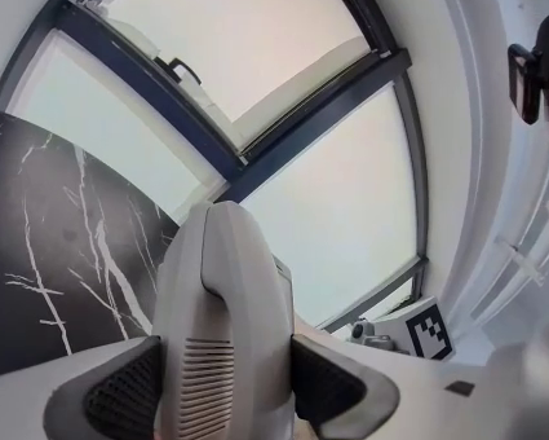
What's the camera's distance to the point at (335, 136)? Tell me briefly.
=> The depth of the point at (335, 136) is 85.3 centimetres.
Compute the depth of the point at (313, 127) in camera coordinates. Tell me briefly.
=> The camera depth at the point at (313, 127) is 68.4 centimetres.
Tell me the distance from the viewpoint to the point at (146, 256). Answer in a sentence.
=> The picture puts the point at (146, 256) at a depth of 25.1 centimetres.
